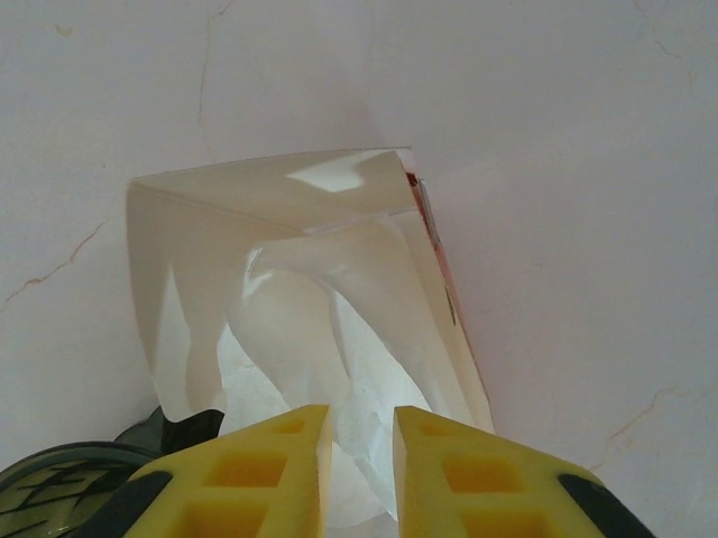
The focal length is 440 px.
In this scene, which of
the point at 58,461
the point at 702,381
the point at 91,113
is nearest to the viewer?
the point at 58,461

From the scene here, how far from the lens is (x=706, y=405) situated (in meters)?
0.192

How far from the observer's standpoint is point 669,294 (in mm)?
194

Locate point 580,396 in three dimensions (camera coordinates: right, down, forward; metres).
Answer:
(0.100, 0.057, 0.196)

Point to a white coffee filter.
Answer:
(337,336)

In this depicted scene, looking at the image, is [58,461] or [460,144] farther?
[460,144]

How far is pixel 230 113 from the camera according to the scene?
0.681 feet

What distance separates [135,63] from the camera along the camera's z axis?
21.1 centimetres

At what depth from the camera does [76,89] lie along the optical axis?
21.3 centimetres

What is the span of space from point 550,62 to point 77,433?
11.14 inches

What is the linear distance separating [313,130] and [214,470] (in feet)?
0.551

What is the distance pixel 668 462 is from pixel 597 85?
17.1 centimetres

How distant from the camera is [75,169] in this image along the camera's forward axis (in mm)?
213

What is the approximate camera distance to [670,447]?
19.3 cm

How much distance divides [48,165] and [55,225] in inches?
1.18

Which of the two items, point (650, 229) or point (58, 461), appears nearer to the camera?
point (58, 461)

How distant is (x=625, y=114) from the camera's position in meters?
0.196

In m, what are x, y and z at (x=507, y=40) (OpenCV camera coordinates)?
(0.069, -0.104, 0.199)
